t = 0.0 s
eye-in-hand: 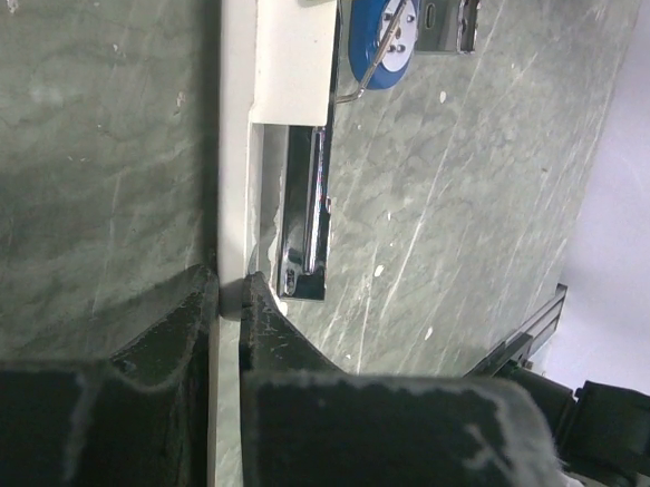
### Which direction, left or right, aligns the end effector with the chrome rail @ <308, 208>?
Right.

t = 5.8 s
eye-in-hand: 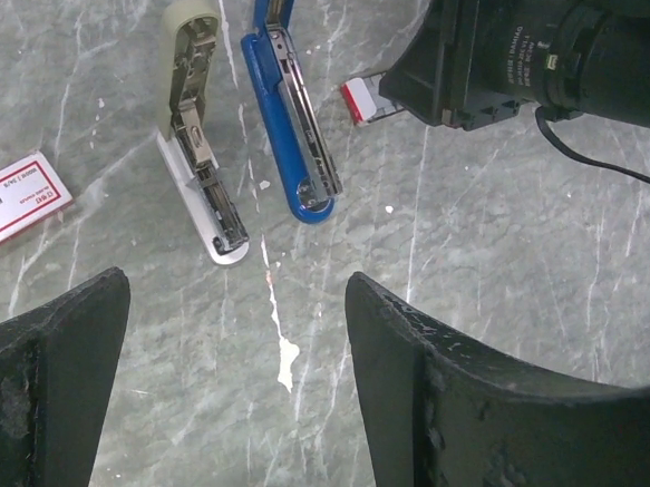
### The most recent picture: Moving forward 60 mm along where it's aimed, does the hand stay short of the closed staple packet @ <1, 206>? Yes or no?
Yes.

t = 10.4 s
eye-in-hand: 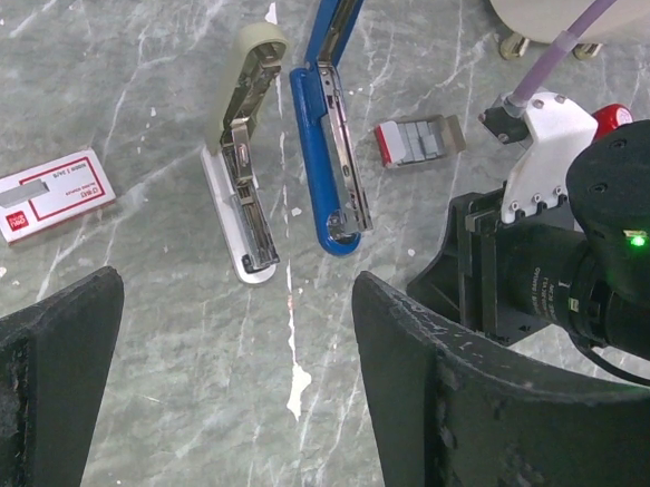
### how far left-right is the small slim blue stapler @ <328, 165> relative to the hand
Right by 61 mm.

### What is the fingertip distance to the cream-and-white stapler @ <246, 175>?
About 182 mm.

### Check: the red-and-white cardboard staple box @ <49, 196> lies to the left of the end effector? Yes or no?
Yes.

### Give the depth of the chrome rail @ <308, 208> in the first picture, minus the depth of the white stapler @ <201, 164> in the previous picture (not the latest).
-180 mm.

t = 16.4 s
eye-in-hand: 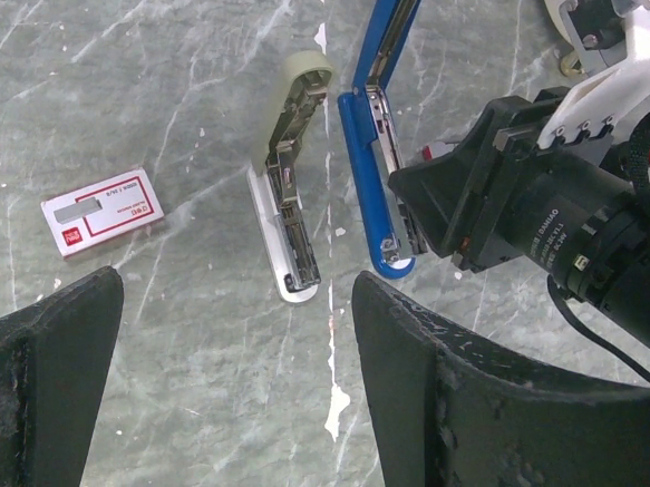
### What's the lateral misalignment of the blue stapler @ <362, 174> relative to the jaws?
Right by 89 mm.

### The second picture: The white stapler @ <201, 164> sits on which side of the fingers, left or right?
Left.

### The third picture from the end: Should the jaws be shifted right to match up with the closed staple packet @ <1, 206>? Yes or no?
No.

